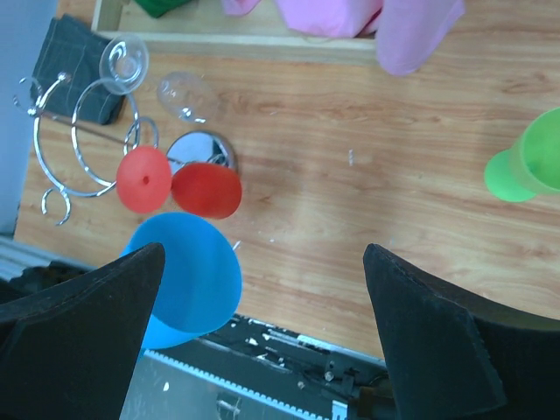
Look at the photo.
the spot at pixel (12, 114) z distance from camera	77.8cm
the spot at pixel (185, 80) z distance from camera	48.7cm
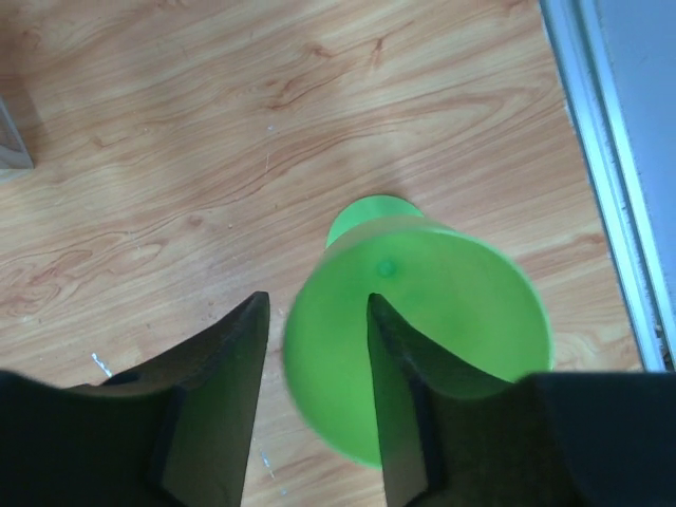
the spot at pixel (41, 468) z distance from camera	3.7cm
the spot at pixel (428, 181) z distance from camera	27.9cm
